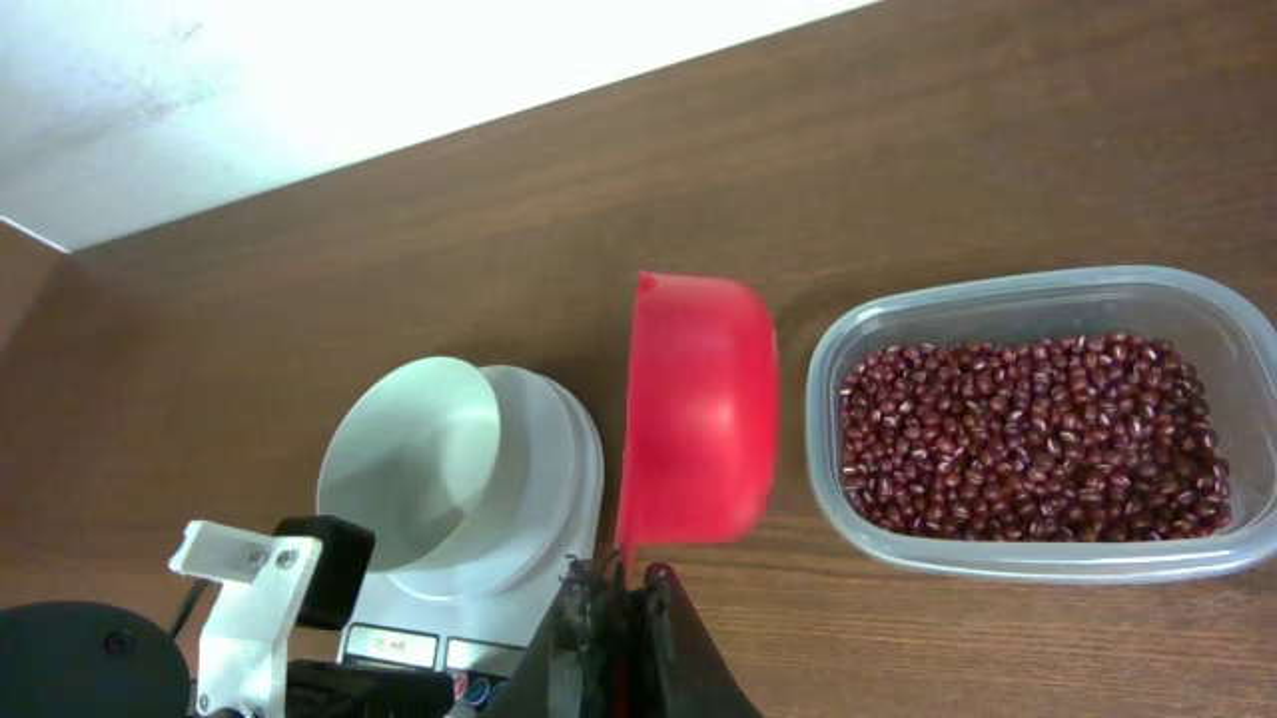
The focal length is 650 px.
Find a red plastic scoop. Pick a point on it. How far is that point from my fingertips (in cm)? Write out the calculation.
Where the fingertips would meet: at (631, 596), depth: about 9.5 cm
Red plastic scoop: at (703, 425), depth: about 9.7 cm
Ahead = object depth - fingertip depth = 9.7 - 9.5 = 0.2 cm
Right of the fingertips: about 1.1 cm
Down from the fingertips: about -2.5 cm
Total distance = sqrt(ahead^2 + right^2 + down^2) = sqrt(0.2^2 + 1.1^2 + (-2.5)^2) = 2.7 cm
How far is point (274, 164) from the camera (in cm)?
70.5
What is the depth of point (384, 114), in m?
0.630
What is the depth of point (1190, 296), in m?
0.239
